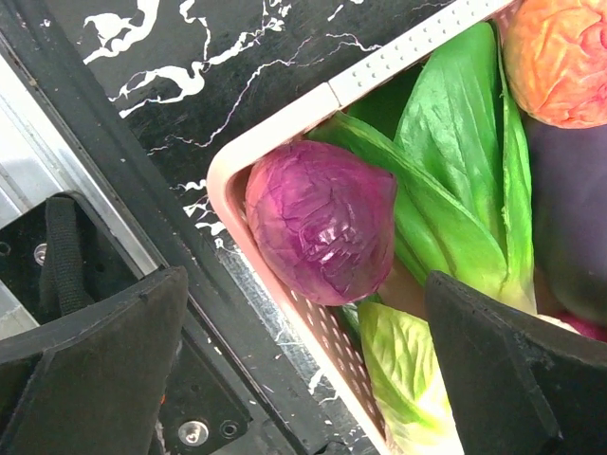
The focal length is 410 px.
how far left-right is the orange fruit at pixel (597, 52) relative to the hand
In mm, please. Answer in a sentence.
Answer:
Measured left/right from the fingertips, the orange fruit at pixel (597, 52) sits 114 mm right.
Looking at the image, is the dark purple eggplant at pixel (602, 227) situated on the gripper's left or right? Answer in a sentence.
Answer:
To center on the dark purple eggplant at pixel (602, 227), the arm must translate right.
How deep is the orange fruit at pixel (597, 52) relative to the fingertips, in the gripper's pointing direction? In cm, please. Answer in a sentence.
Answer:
Ignoring sideways offset, the orange fruit at pixel (597, 52) is ahead of the fingertips along the gripper's pointing direction by 7.2 cm.
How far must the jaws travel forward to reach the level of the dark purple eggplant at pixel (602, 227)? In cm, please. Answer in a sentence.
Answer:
The dark purple eggplant at pixel (602, 227) lies ahead of the gripper tips, along the gripper axis, by 4.6 cm.
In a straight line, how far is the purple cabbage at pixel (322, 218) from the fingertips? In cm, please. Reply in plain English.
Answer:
Straight-line range from the fingertips to the purple cabbage at pixel (322, 218): 2.4 cm.
